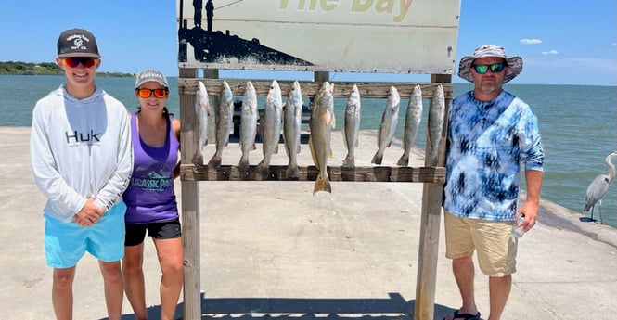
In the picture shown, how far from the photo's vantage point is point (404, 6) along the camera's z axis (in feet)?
10.3

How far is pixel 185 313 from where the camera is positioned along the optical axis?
336cm

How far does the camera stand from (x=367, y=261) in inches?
192

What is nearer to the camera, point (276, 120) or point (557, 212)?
point (276, 120)

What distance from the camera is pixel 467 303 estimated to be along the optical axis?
3592mm

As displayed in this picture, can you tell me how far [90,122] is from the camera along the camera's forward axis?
269 cm

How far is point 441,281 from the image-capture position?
445cm

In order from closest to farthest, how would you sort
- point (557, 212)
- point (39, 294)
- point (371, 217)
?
1. point (39, 294)
2. point (371, 217)
3. point (557, 212)

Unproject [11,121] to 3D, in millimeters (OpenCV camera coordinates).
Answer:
(-15952, -2044, 23781)

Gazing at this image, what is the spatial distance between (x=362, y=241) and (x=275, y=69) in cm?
294

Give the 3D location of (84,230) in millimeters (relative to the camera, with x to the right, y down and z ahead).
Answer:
(-1396, 440, 2764)

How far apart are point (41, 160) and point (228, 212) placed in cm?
390

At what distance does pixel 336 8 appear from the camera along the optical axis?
3.11 m

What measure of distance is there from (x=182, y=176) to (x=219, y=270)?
5.88 feet

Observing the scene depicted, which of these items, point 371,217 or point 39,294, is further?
point 371,217

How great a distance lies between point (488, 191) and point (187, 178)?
2110mm

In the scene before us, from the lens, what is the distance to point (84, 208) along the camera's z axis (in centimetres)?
264

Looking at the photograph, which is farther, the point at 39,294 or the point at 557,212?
the point at 557,212

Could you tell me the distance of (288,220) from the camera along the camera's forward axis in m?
6.12

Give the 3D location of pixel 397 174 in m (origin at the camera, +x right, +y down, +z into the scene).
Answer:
(0.65, 0.11, 3.25)

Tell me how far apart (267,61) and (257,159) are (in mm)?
6952

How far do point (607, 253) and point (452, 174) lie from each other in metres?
3.52

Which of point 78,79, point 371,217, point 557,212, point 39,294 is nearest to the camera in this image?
point 78,79
